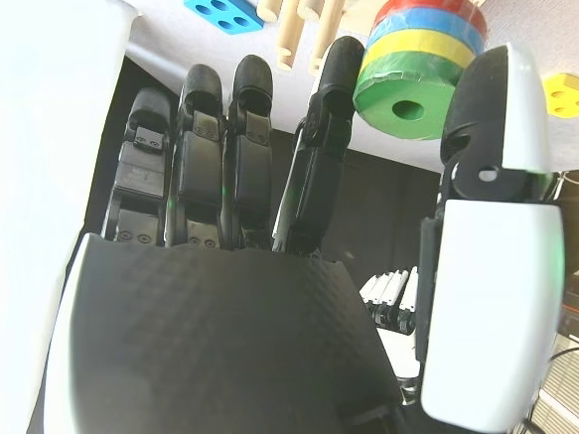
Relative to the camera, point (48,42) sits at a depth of 307 mm.
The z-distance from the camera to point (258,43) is 320 mm.
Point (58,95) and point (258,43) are 194 mm apart.
